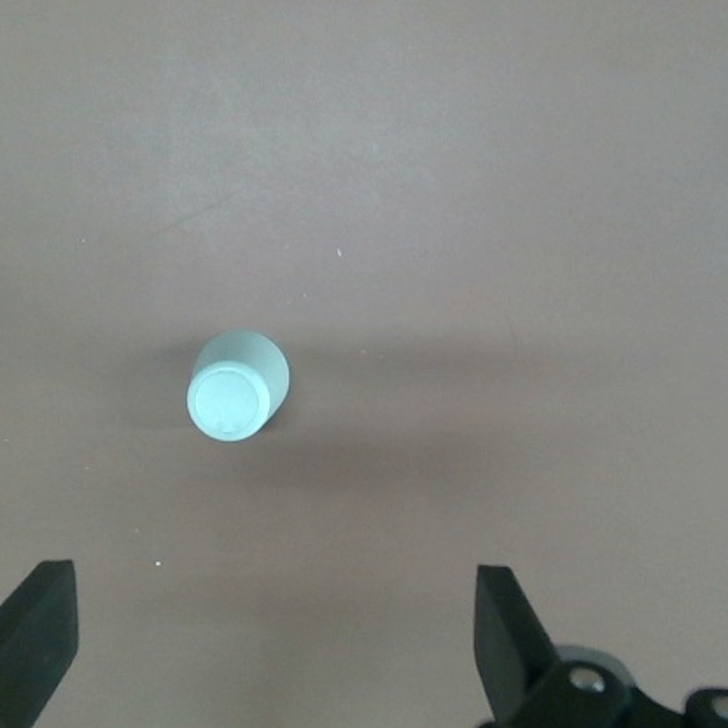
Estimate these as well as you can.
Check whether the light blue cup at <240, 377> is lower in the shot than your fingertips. No.
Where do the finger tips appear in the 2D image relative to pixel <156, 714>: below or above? Above.
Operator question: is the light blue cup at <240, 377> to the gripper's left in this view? Yes.
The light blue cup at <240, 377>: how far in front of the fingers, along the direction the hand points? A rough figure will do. Approximately 29 centimetres.
